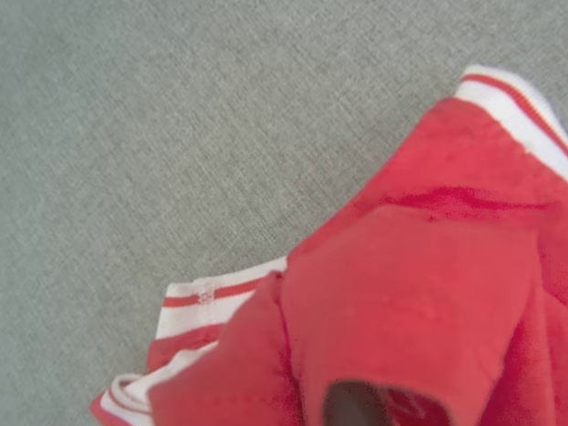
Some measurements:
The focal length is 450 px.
Would the surface at (18, 365) be farther from the viewpoint than the surface at (194, 342)?
(A) Yes (B) No
A
If I'm looking through this camera, how far away is the surface at (129, 7)?
(A) 7.4 in (B) 4.0 in
A
Which is further into the scene, the surface at (447, 91) or the surface at (472, 142)?
(A) the surface at (472, 142) (B) the surface at (447, 91)
B
Check whether the distance from the camera to the surface at (545, 81) is below 10 in.
(A) No (B) Yes
B
